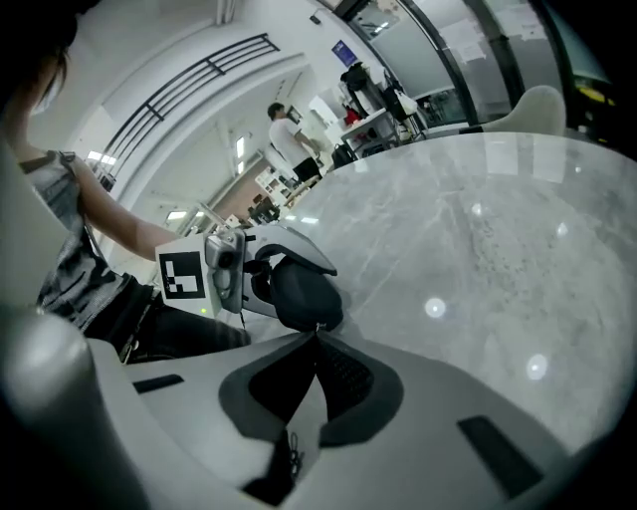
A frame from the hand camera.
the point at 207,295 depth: 5.4 inches
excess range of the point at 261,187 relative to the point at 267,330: 176.3 inches
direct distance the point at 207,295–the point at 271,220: 173.4 inches
